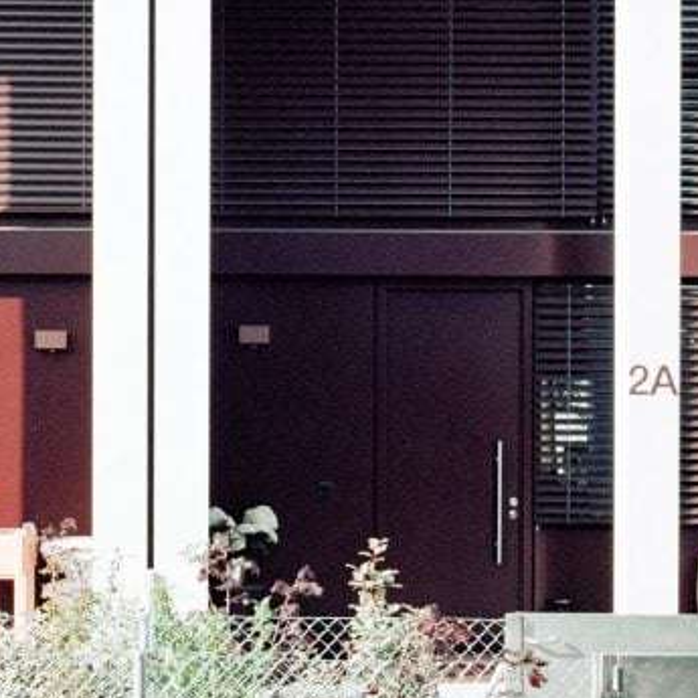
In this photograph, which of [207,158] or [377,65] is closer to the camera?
[207,158]

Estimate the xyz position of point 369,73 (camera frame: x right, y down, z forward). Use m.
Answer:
(0.15, -2.03, 14.25)

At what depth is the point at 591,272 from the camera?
555 inches

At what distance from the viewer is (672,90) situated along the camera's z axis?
1262cm

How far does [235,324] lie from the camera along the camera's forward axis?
13977 mm

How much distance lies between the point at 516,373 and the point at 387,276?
3.90 feet

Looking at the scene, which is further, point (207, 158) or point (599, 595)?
point (599, 595)

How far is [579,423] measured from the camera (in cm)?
1431

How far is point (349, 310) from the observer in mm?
14110

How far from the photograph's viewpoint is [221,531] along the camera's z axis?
13350 millimetres

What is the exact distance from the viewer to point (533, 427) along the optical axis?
46.8ft

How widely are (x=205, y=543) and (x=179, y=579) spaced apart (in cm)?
28

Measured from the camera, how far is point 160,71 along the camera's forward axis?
1207 centimetres

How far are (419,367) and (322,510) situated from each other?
126 cm

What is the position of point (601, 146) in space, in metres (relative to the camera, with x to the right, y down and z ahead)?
(1.84, -1.48, 14.37)

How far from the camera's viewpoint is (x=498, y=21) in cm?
1432

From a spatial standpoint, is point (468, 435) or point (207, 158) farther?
point (468, 435)

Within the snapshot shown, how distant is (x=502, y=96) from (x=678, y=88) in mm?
1949

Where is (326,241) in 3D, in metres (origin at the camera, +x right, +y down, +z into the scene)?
(-0.16, -0.77, 13.95)

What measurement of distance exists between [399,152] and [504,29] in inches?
47.0

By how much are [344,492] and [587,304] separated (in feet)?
7.35
